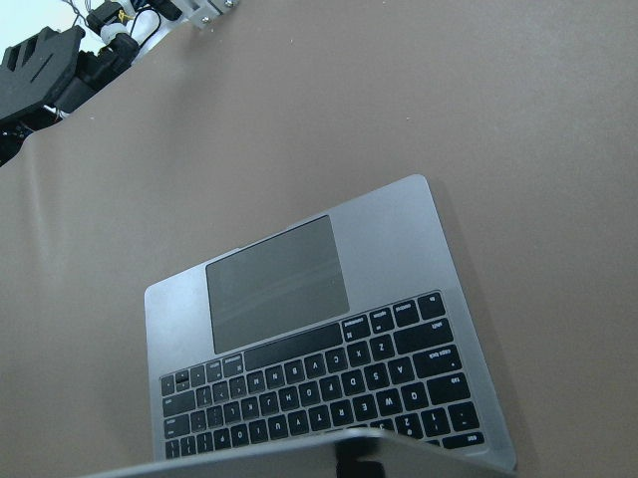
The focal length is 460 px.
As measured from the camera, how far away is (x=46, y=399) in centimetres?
52.2

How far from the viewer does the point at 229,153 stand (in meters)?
0.475

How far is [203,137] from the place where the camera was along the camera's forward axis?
1.638 feet

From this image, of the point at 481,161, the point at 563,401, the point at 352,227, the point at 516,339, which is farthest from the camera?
the point at 352,227

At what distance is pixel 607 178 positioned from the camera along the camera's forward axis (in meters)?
0.301

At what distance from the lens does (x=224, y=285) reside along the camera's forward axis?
424 millimetres

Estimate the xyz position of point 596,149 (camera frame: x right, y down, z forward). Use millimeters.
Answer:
(187, -59, 309)

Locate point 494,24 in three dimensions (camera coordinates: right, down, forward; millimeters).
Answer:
(140, -171, 367)

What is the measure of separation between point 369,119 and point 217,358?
24.9 centimetres

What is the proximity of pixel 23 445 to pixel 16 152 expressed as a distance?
18.26 inches

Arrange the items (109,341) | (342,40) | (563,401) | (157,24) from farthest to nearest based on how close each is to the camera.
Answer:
(157,24) → (109,341) → (342,40) → (563,401)

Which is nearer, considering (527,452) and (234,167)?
(527,452)

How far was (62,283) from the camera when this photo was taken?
560mm

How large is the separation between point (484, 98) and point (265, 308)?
0.246m

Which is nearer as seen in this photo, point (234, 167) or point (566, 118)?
point (566, 118)

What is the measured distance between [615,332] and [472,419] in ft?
0.338

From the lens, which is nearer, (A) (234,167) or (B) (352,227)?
(B) (352,227)

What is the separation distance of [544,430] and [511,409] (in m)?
0.021

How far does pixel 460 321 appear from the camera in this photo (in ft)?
1.035

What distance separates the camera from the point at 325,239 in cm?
38.4

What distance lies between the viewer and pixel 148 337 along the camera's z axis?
458 mm

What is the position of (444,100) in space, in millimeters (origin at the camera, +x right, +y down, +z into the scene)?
(101, -111, 372)

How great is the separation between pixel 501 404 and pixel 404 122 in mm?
227
